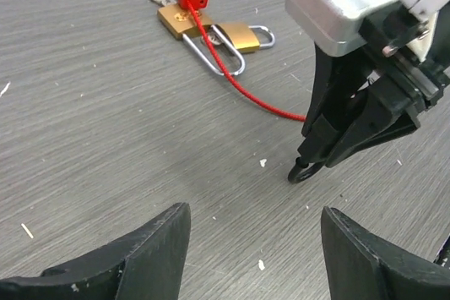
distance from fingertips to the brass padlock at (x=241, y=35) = 33cm
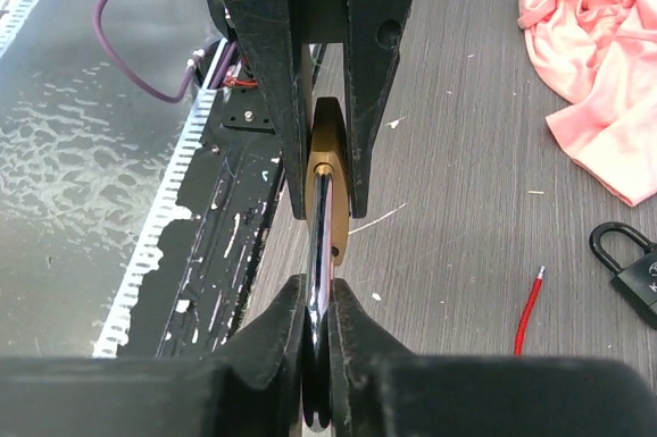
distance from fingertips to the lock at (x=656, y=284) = 32cm
